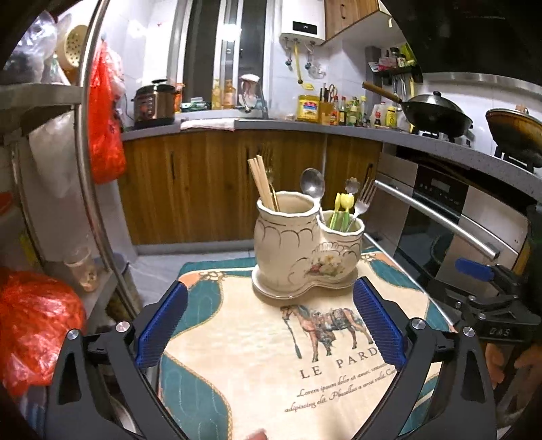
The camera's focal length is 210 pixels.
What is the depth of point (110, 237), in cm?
86.7
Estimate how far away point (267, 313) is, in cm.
29.1
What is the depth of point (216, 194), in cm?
110.9
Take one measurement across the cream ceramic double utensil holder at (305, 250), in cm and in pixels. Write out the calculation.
Physical size: about 14.4 cm
Opposite edges: (307, 291), (310, 197)
Apparent size = sqrt((310 - 307)^2 + (291 - 197)^2) = 94 px
